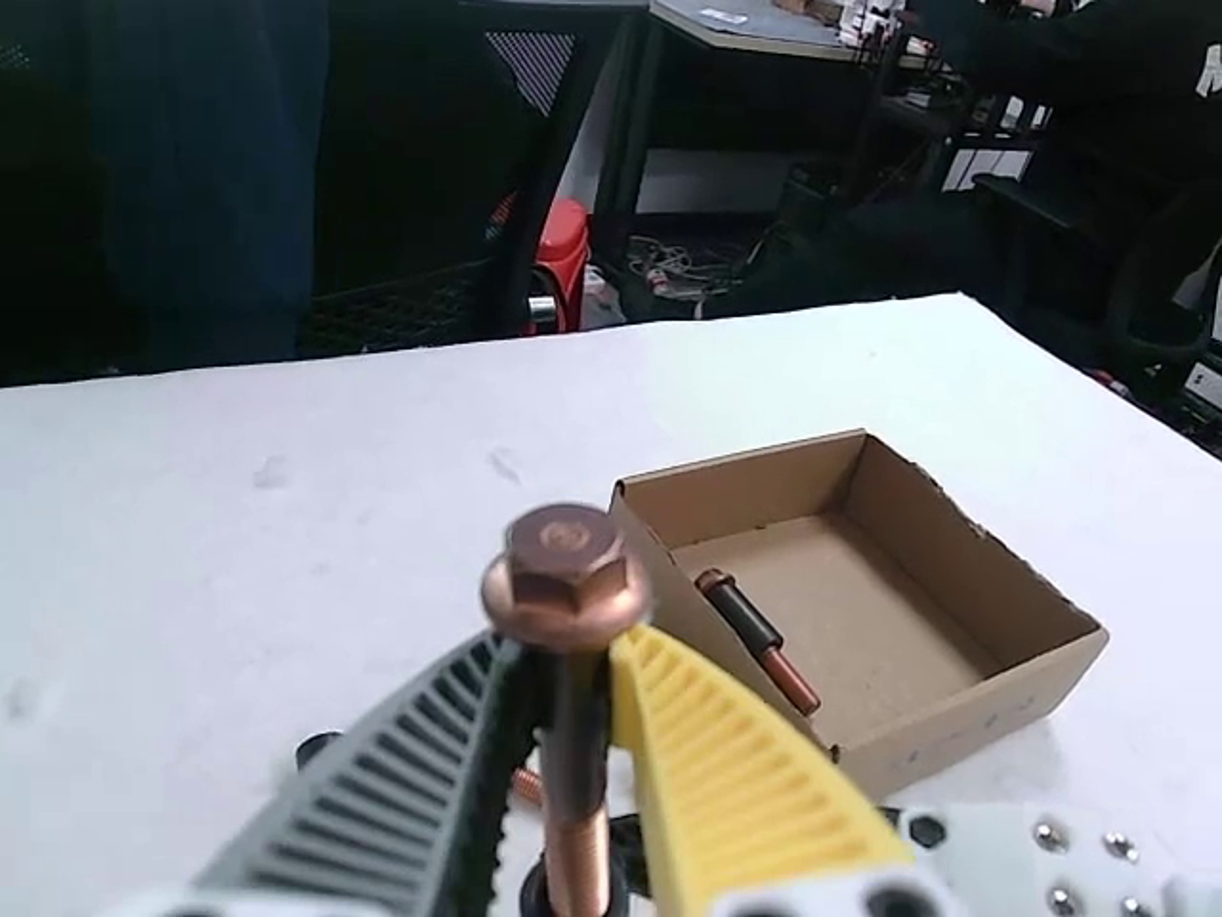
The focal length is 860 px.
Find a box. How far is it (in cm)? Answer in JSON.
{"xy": [936, 644], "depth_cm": 47.7}
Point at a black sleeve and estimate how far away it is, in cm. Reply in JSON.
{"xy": [1083, 56], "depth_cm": 139.9}
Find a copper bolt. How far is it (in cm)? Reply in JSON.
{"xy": [566, 587], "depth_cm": 11.9}
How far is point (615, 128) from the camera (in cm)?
230.5
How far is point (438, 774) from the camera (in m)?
0.100
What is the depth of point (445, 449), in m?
0.527
